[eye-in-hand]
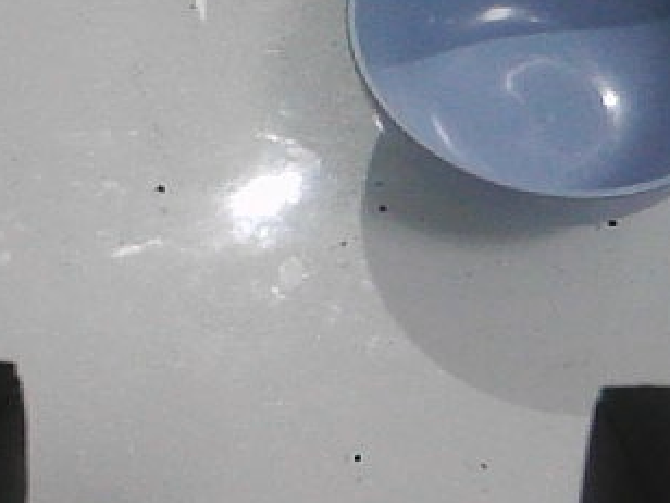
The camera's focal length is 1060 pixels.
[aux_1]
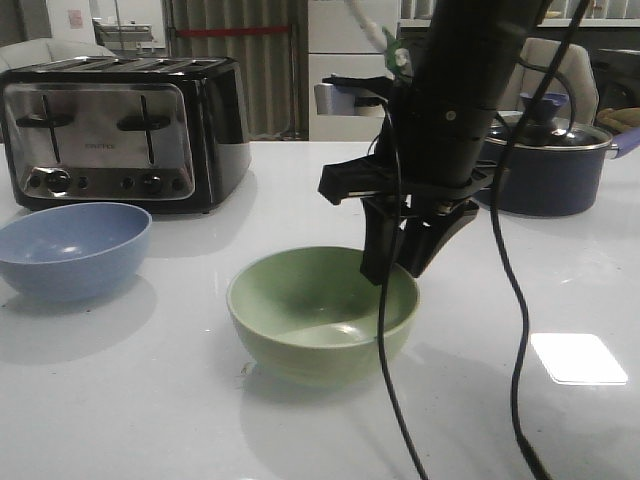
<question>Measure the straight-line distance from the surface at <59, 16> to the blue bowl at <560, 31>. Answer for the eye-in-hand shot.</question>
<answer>7.6 inches</answer>
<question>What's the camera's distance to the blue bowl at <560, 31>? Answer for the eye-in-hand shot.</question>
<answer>15.7 inches</answer>
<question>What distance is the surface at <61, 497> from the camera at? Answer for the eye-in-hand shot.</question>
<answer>12.7 inches</answer>
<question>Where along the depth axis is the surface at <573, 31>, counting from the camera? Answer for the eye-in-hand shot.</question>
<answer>15.6 inches</answer>
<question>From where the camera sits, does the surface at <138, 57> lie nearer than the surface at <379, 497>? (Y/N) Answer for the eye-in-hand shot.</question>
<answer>N</answer>
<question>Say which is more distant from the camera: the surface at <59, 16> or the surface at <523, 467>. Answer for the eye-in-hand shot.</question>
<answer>the surface at <59, 16></answer>
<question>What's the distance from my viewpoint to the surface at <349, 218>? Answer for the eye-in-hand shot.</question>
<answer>14.5 inches</answer>
